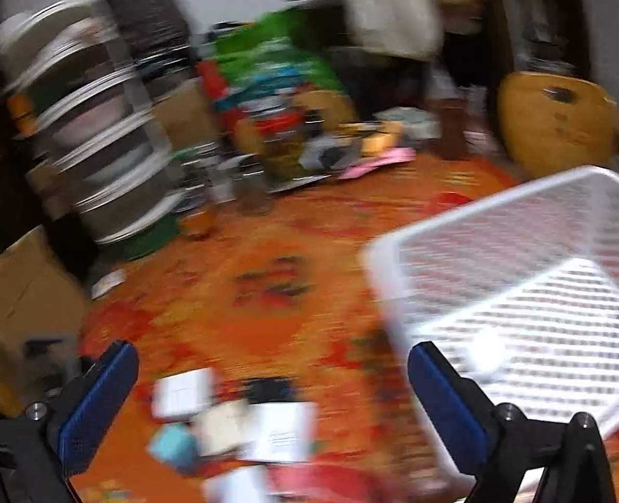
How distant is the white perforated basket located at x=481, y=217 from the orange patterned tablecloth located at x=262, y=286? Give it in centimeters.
30.8cm

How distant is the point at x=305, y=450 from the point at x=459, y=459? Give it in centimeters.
19.2cm

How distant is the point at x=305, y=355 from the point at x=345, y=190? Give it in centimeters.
35.4cm

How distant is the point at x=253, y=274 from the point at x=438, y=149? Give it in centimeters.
46.7cm

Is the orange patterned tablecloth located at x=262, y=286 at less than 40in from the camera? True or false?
true

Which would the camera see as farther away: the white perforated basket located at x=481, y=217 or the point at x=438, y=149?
the point at x=438, y=149

